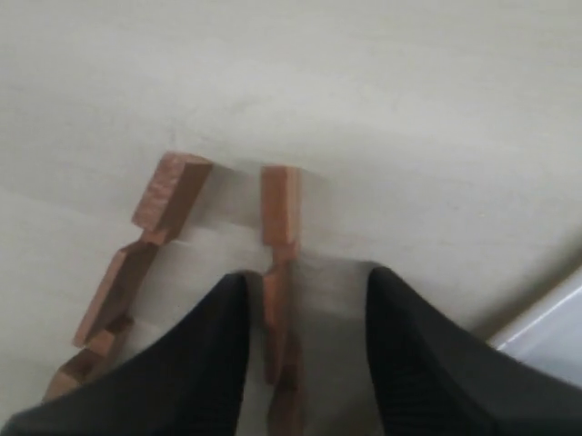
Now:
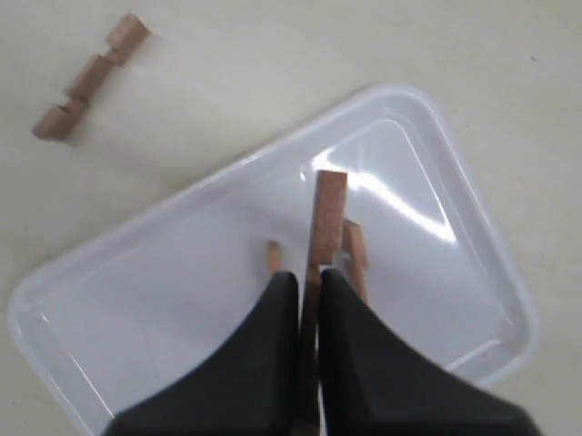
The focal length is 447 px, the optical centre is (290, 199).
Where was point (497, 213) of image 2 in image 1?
out of view
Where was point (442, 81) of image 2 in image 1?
out of view
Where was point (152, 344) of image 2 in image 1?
out of view
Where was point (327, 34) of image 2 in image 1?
[575, 91]
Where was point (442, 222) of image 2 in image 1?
out of view
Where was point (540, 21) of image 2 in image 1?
out of view
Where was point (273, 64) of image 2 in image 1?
[469, 178]
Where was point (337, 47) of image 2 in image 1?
out of view
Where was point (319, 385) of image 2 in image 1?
on the gripper
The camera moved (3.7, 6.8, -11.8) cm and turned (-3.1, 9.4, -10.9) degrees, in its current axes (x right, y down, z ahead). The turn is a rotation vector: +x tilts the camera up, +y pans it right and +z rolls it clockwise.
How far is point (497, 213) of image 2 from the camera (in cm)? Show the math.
In image 1: out of view, so can't triangulate
Depth ~ 26.5 cm
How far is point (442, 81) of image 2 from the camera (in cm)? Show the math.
In image 1: out of view, so can't triangulate
Depth ~ 25.2 cm
